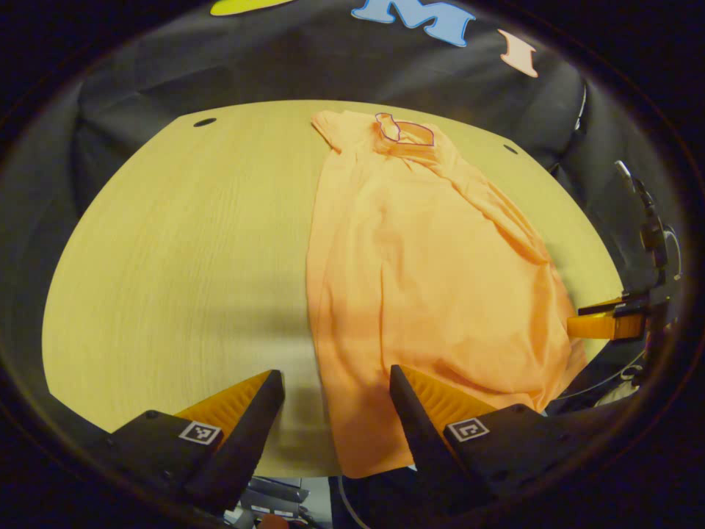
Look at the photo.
From this vantage point, how far off is the orange shirt located at (x=429, y=264)? 216mm from the camera.
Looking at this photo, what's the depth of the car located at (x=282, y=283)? This photo doesn't show any car.
